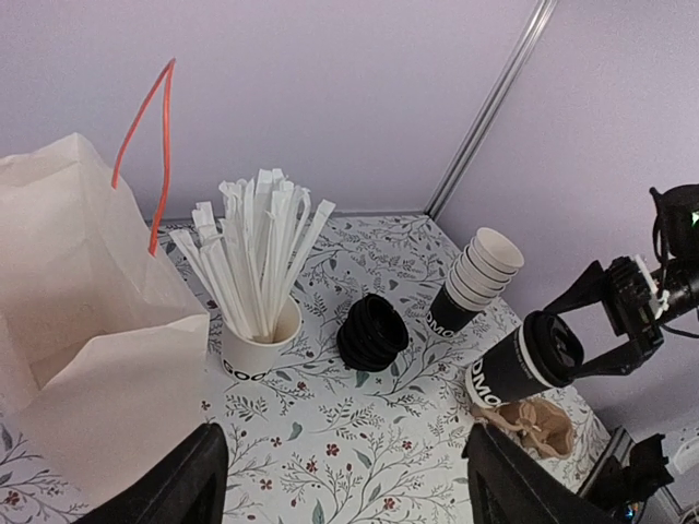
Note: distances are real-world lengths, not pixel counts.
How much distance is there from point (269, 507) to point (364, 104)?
0.642 metres

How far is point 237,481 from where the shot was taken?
1.098ft

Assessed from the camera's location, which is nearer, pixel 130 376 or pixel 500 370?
pixel 130 376

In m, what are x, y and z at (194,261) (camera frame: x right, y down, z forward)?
(-0.132, 0.004, 0.308)

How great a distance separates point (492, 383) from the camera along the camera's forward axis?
386mm

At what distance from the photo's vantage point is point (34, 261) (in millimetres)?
259

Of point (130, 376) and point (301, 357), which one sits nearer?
point (130, 376)

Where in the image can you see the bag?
(89, 329)

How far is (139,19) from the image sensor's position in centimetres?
35.7

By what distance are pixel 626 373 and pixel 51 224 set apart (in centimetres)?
57.2

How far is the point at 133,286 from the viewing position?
0.730 feet

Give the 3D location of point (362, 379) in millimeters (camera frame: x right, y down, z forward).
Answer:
(22, 171, 500)

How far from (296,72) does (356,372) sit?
464 mm

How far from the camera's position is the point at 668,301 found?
0.901 feet

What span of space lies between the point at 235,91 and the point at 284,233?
293 mm

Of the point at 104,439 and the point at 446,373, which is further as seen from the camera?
the point at 446,373

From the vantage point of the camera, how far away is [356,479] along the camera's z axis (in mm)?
383

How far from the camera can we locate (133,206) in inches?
7.95
